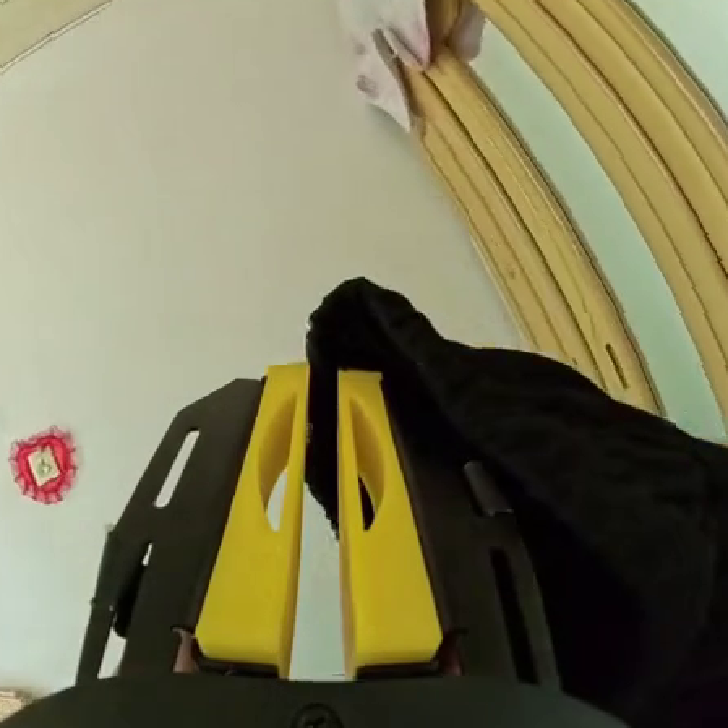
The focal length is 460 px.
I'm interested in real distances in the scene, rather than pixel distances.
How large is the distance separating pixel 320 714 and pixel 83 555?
1483mm

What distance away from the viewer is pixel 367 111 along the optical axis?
1286mm

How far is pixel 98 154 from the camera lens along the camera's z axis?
1.229 m

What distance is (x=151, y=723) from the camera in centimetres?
4.0

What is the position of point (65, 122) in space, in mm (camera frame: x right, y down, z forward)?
(-999, -842, 1223)

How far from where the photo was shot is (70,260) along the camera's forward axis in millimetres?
1214

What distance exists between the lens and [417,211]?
127.4cm

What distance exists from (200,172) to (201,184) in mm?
39

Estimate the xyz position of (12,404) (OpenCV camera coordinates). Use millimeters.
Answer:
(-1125, 124, 1185)

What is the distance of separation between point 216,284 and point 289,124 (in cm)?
54.1

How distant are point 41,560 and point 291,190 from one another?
4.573 feet

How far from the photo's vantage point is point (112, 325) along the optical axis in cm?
120.8

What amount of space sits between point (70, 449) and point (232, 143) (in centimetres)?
105.2

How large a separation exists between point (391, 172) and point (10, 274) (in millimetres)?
1275

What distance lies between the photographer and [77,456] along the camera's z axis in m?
1.176

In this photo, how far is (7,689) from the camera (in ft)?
3.445

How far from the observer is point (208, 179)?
1.240 m

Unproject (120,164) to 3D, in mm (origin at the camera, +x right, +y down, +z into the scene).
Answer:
(-754, -638, 1231)
